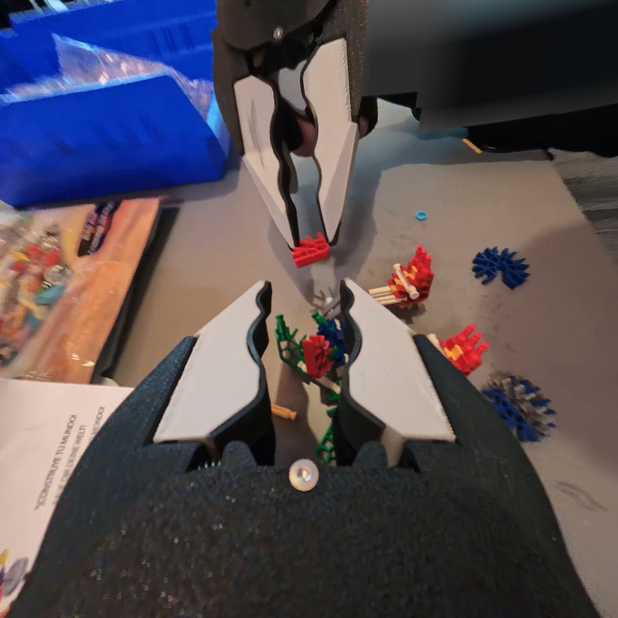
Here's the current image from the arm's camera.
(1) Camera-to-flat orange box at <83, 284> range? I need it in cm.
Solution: 22.2 centimeters.
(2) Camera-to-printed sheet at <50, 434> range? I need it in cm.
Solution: 9.2 centimeters.
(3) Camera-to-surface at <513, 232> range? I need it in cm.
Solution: 22.3 centimeters.
